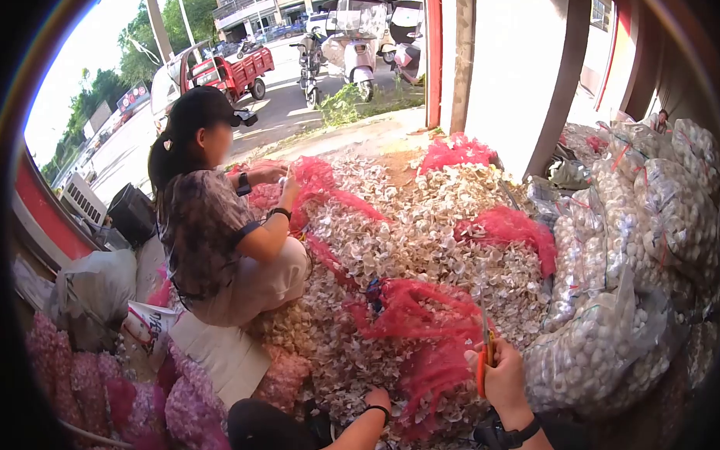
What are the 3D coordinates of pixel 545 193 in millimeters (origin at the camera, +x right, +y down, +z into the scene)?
(1075, -200, 1075)

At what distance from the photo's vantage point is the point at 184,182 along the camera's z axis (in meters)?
0.46

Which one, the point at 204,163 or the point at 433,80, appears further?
the point at 433,80

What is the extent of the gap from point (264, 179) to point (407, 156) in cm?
89.9

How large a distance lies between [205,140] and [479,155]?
52.05 inches

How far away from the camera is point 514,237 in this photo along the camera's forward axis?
906mm

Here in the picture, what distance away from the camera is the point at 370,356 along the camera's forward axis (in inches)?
27.49

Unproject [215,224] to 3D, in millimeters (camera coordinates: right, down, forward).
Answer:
(-354, -7, 509)

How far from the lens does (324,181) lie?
133.6 centimetres

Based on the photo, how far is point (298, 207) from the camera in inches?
45.40

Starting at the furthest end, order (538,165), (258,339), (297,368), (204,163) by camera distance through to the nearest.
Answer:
1. (538,165)
2. (258,339)
3. (297,368)
4. (204,163)

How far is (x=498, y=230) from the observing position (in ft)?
2.99

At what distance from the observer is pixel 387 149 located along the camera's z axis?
58.55 inches

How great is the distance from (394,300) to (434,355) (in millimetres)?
221

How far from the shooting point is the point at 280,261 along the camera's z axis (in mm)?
666

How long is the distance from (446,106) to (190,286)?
65.11 inches

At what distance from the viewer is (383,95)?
2.77 meters

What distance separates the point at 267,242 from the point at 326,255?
34.1 centimetres

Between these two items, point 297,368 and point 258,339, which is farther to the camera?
point 258,339

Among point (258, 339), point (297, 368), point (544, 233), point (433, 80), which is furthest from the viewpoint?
point (433, 80)

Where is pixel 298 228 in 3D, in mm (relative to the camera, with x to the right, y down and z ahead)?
(-292, 14, 1104)

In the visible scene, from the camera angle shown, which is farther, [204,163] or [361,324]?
[361,324]

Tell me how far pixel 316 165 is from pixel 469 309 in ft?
3.77
